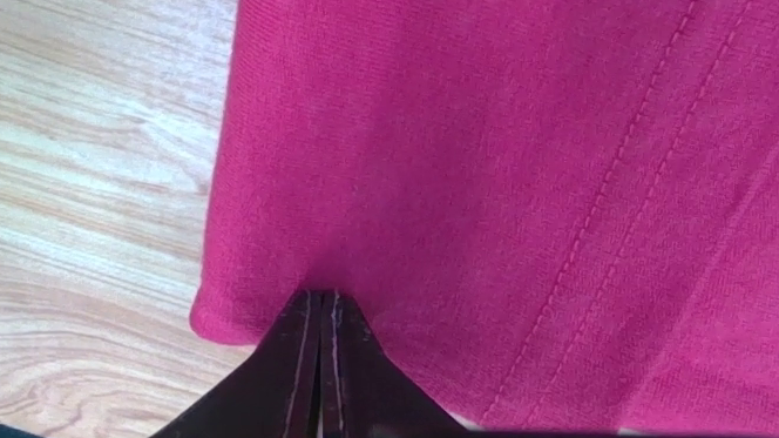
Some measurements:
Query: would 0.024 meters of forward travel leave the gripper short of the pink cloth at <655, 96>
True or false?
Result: False
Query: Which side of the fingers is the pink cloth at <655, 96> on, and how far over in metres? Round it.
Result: 0.05 meters to the right
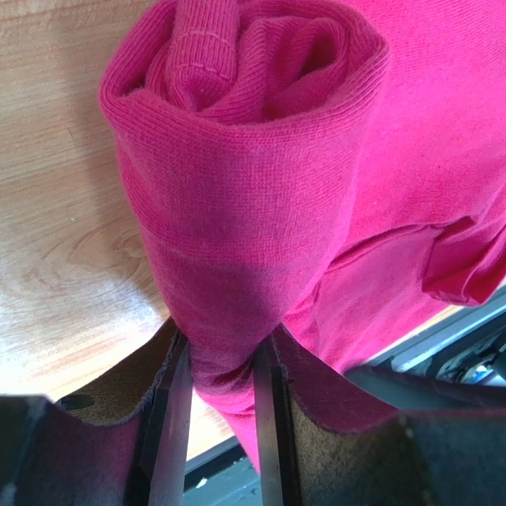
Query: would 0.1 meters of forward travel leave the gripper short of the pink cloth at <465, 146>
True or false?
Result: False
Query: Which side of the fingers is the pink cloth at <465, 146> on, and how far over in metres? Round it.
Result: 0.09 meters to the right
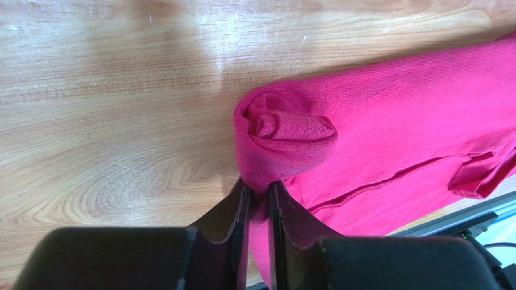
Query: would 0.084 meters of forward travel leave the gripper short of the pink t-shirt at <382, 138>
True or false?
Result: False
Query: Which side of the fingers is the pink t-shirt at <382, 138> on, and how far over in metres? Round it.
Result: 0.08 meters to the right
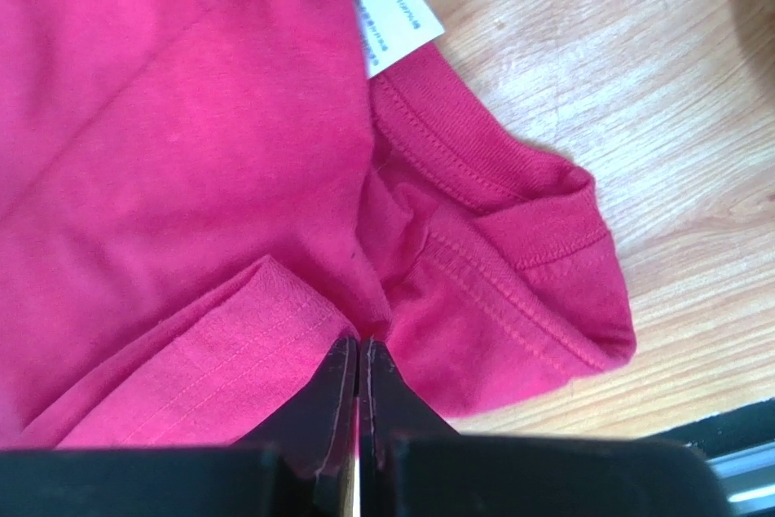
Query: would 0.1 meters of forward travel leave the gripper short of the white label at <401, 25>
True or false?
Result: False
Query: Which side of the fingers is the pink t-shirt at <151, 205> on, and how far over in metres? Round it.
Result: 0.07 meters to the left
